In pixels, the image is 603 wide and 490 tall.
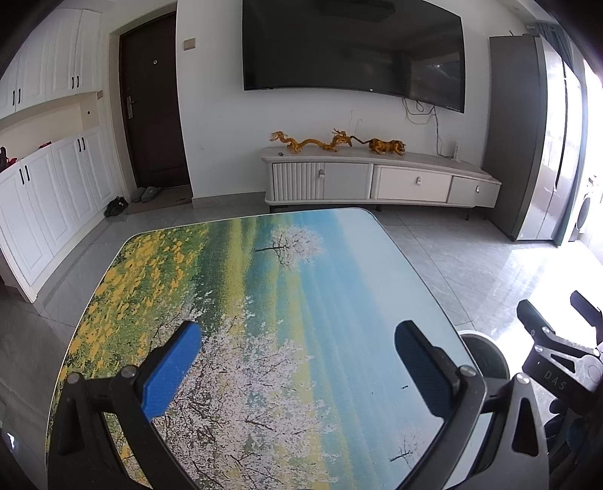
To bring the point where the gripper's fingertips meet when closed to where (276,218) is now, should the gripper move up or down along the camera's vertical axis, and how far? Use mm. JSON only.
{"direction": "up", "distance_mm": 113}

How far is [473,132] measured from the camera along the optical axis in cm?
130.4

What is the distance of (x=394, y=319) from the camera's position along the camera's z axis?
0.898 feet

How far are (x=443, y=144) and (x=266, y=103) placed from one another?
134.5cm

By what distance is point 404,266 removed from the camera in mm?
355

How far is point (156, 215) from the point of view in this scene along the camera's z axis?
1632mm

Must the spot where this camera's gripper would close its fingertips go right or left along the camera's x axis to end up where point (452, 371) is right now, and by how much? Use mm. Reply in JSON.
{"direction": "right", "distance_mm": 52}

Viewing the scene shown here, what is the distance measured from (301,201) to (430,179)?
0.865 m

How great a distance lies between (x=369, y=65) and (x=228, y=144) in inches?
42.00

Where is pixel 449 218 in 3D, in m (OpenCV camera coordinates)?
(1.157, -0.274, 1.482)

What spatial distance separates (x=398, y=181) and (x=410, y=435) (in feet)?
4.593

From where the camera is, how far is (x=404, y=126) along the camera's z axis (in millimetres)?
1340

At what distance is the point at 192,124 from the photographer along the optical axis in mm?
1269

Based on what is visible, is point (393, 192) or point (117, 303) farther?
point (393, 192)

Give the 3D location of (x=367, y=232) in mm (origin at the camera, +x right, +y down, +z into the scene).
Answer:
(135, -42, 437)

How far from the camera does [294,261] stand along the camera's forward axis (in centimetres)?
37.6

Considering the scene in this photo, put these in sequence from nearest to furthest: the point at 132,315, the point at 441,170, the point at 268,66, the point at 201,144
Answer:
1. the point at 132,315
2. the point at 268,66
3. the point at 441,170
4. the point at 201,144

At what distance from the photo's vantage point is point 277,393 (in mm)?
204

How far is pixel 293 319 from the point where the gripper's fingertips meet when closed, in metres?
0.160

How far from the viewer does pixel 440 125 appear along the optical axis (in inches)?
51.41

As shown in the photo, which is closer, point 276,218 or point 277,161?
point 276,218

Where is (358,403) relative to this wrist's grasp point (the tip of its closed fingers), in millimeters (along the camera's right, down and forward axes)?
(60, 115, 60)

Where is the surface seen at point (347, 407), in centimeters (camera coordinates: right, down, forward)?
(4.9, 15.1, 18.9)

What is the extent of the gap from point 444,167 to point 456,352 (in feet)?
4.751

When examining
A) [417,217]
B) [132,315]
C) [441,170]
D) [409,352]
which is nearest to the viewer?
[409,352]

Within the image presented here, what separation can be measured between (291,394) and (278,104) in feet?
4.884

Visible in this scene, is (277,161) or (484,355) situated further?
(277,161)
